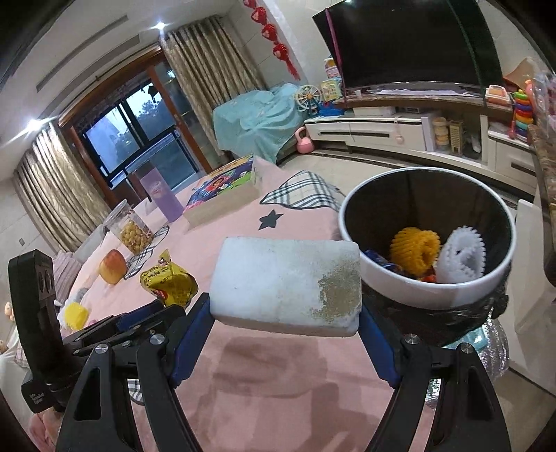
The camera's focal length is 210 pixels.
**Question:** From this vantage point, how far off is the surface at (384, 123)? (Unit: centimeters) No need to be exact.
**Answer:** 110 centimetres

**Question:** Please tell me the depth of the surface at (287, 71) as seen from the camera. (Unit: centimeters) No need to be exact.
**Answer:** 181 centimetres

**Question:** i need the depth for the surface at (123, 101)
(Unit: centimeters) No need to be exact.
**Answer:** 242 centimetres

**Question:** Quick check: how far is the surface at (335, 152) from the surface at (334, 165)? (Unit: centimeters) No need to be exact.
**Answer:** 25 centimetres

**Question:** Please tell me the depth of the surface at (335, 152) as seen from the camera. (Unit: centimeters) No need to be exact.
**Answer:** 172 centimetres

